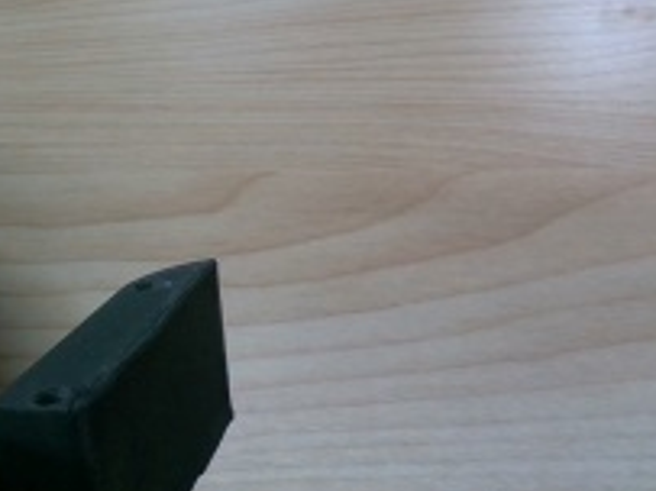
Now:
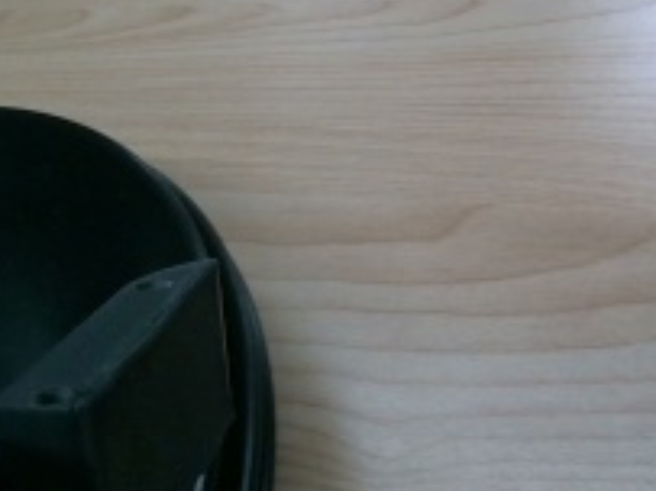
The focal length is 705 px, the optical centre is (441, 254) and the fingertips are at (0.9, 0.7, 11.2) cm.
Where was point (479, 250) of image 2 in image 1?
[258, 219]
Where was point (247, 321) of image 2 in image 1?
out of view
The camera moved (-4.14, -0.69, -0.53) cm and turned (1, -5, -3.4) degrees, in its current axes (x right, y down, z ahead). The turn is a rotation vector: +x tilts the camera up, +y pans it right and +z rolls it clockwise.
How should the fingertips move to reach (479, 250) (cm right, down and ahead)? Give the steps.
Same point in image 1: (258, 219)
Lens distortion: small
Corrected for the turn = (258, 219) rotated by (-1, 5, 3.4) degrees = (324, 223)
Shift in x = 324 − 479 = -155 px
Pixels from centre = 324 − 441 = -117 px
Depth = (focal length × move right − pixels from centre × move ahead) / shift = (705 × (-4.14) − (-117) × (-0.53)) / (-155) = (-2918.7 − 62.01) / (-155) = -2980.71 / (-155) = 19.2 cm
Right of the camera = (x − centre x) × depth / focal length = (479 − 441) × 19.2 / 705 = 1.0 cm
Down from the camera = (y − centre y) × depth / focal length = (250 − 254) × 19.2 / 705 = -0.1 cm
Offset = (right, down, depth) − fingertips = (1.0, -0.1, 19.2) − (0.9, 0.7, 11.2) = (0.1, -0.8, 8.0) cm
Would the fingertips close on that exact spot? no
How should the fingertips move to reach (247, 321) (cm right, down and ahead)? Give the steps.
Same point in image 1: out of view, so can't triangulate
Depth ≈ 13.7 cm
Right of the camera = (x − centre x) × depth / focal length = (247 − 441) × 13.7 / 705 = -3.8 cm
Down from the camera = (y − centre y) × depth / focal length = (321 − 254) × 13.7 / 705 = 1.3 cm
Offset = (right, down, depth) − fingertips = (-3.8, 1.3, 13.7) − (0.9, 0.7, 11.2) = (-4.7, 0.6, 2.5) cm
Would the fingertips close on that exact spot? no
